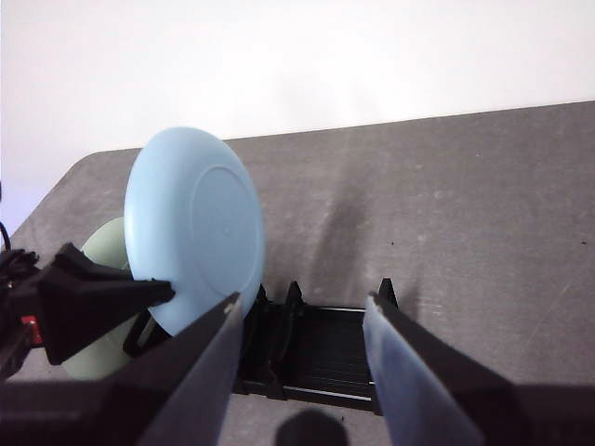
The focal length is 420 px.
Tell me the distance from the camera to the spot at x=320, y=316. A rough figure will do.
0.53 m
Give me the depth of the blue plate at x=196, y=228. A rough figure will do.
0.34 m
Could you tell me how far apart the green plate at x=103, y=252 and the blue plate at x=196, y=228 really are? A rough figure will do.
0.17 m
